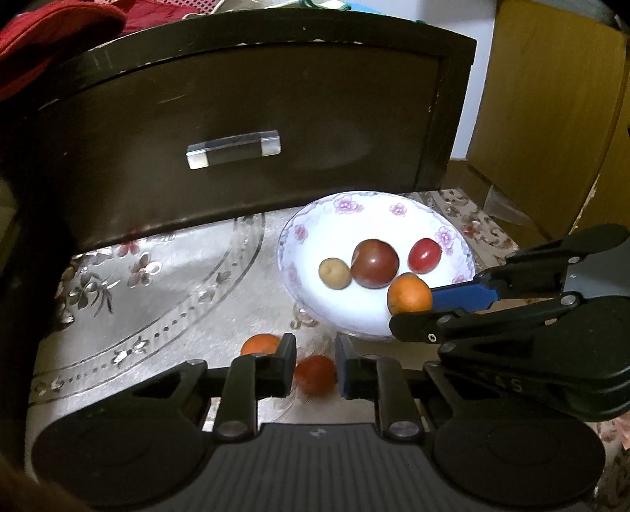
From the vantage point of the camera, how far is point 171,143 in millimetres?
240

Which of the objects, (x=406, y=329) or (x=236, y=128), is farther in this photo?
(x=236, y=128)

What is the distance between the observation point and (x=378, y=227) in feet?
1.024

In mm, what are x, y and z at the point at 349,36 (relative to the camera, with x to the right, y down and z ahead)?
(30, -219, 205)

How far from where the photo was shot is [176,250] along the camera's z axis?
0.294 meters

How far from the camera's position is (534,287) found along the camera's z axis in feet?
0.411

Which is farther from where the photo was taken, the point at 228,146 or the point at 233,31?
the point at 228,146

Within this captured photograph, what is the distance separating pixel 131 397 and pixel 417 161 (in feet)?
1.222

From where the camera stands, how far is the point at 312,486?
4.3cm

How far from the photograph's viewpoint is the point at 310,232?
0.966 ft

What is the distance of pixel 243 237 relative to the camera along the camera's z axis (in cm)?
30.8

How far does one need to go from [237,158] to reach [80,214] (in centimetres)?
20.0

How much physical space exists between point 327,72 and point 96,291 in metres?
0.329

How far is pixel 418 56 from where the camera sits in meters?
0.232

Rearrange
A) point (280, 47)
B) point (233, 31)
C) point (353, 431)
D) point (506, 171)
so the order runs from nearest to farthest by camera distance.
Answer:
1. point (353, 431)
2. point (233, 31)
3. point (280, 47)
4. point (506, 171)

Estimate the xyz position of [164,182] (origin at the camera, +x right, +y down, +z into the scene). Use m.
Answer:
(-0.160, -0.095, 0.268)

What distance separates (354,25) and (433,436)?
0.301 metres
